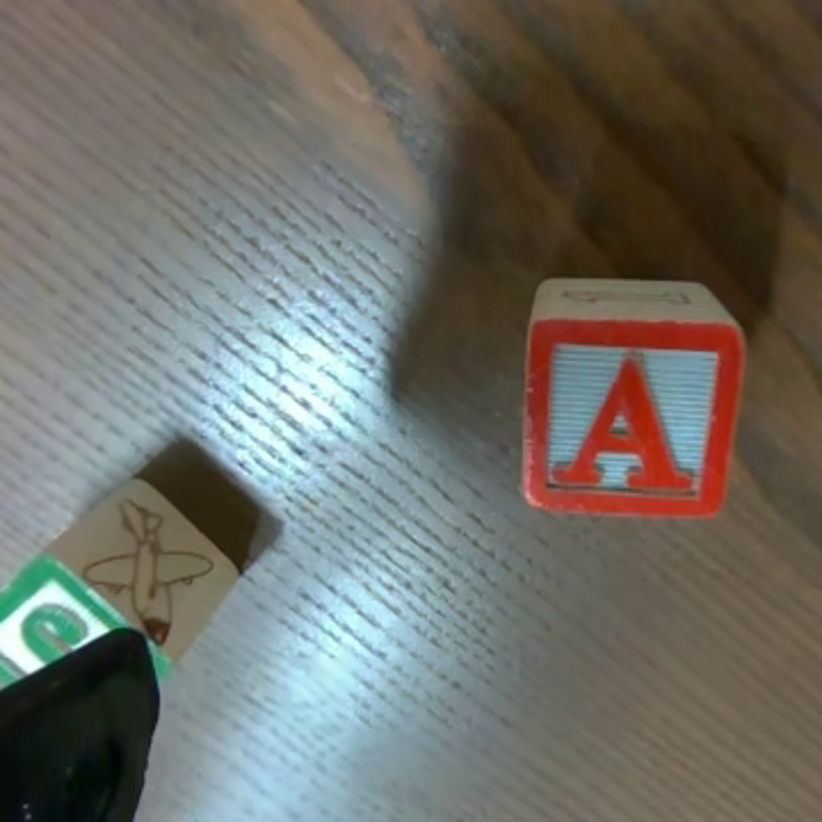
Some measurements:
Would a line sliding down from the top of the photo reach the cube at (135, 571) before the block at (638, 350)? No
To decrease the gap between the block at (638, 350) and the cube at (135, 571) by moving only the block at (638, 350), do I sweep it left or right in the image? Left
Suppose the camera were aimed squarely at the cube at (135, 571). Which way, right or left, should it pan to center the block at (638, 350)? Right
